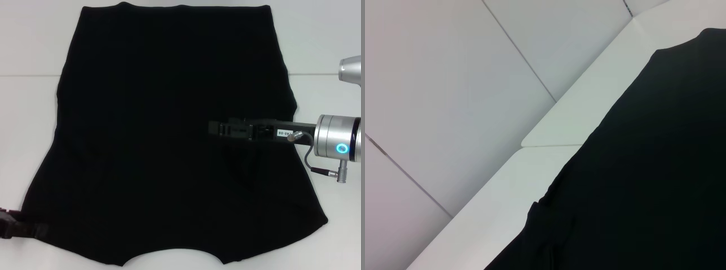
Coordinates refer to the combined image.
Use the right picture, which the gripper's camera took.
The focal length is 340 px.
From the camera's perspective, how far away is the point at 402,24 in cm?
72.4

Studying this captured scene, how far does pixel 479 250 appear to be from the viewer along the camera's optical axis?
0.559 meters

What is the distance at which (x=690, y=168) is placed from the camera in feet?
1.304

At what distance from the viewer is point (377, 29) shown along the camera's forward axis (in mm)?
699

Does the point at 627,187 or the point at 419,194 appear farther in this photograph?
the point at 419,194

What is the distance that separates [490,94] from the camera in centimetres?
83.8

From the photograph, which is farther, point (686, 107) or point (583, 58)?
point (583, 58)

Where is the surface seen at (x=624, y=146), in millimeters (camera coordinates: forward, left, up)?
(522, -115, -15)

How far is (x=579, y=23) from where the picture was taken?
0.970 metres

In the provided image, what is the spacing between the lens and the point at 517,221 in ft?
1.827

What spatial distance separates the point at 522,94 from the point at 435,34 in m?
0.248

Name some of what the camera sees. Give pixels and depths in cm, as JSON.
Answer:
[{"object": "pale panelled wall", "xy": [450, 67], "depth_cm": 78.2}, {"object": "white table", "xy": [551, 135], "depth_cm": 74.5}]

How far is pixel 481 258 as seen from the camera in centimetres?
53.8

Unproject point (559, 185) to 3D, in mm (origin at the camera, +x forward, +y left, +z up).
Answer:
(547, -17, -79)

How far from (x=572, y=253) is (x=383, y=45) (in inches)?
22.66

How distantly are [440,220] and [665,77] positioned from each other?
57.1 cm

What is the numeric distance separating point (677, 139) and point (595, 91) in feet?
1.162

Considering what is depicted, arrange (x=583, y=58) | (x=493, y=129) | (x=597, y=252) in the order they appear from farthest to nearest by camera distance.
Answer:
(x=583, y=58), (x=493, y=129), (x=597, y=252)
